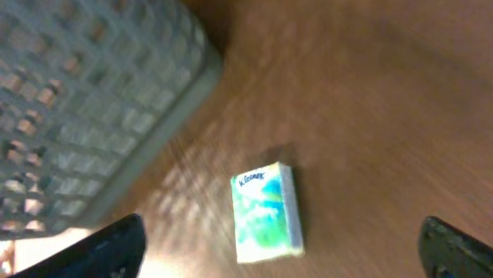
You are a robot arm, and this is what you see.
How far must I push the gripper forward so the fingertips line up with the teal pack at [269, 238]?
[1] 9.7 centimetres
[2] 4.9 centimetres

[1]

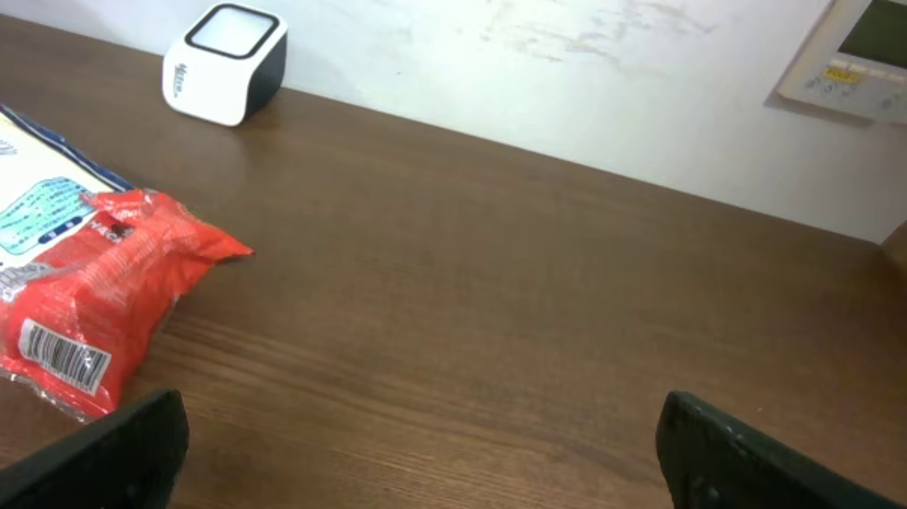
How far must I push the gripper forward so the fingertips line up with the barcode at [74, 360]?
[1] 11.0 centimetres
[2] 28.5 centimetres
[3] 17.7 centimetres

[1]

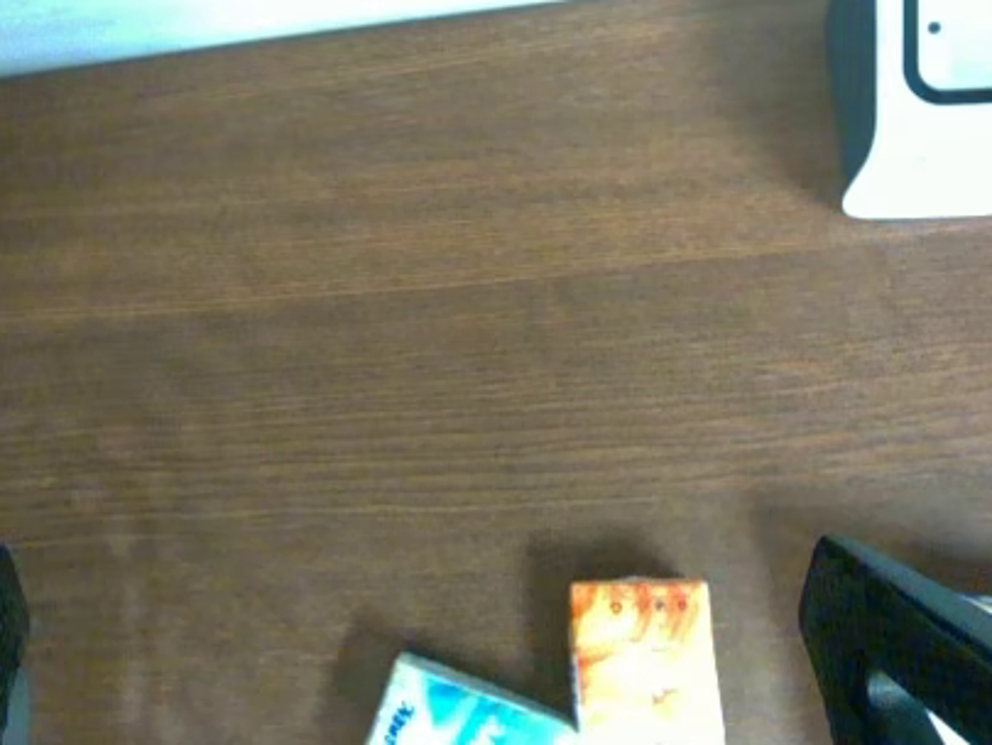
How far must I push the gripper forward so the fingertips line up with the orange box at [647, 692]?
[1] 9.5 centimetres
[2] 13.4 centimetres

[2]

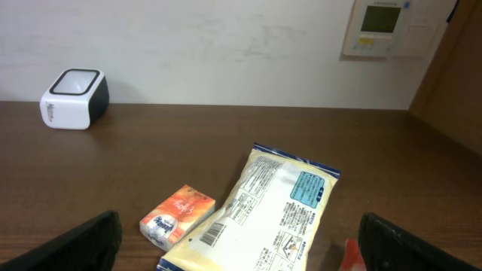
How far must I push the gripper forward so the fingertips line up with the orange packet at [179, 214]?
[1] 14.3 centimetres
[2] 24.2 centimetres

[1]

